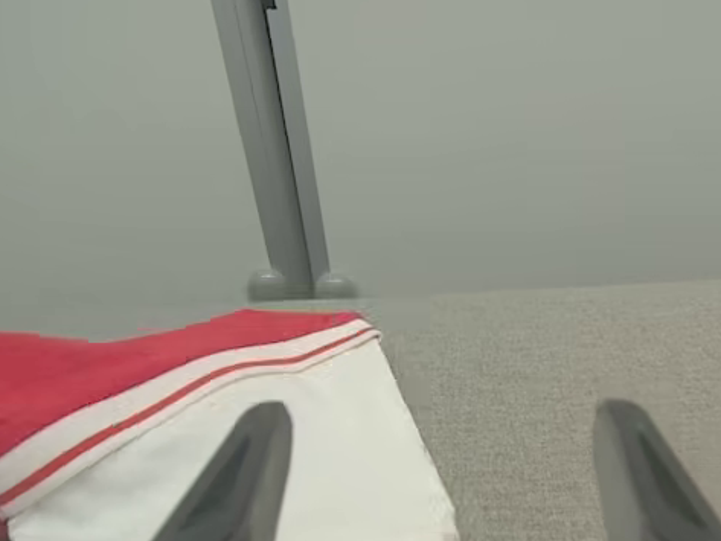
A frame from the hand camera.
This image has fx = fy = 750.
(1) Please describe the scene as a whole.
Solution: A piece of fabric with red and white sections and a striped band lies on a woven-looking, grey-beige surface. Behind it, a grey post with rounded feet at its base stands against a plain, pale grey background. Two blurred, dark grey gripper fingers extend into view from the bottom of the image.
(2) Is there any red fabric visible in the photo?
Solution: Yes, there is.
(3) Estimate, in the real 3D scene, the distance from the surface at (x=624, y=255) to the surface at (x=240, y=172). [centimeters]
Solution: The distance from the surface at (x=624, y=255) to the surface at (x=240, y=172) is 35.0 cm.
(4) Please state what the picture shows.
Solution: The picture shows a red and white piece of fabric lying on a grey-beige textured surface, with a grey upright post behind it and two gripper fingers in the foreground.
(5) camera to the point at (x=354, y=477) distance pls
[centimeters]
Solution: The point at (x=354, y=477) has a depth from the camera of 24.7 cm.
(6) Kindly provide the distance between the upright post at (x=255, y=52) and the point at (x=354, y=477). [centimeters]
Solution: The distance separating the upright post at (x=255, y=52) and the point at (x=354, y=477) is roughly 48.2 cm.
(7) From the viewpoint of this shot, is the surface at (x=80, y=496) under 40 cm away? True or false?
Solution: True
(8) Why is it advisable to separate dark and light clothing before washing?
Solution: Dye from dark clothing may run and discolour lighter items.
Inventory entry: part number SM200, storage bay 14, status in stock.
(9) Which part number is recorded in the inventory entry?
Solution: SM200
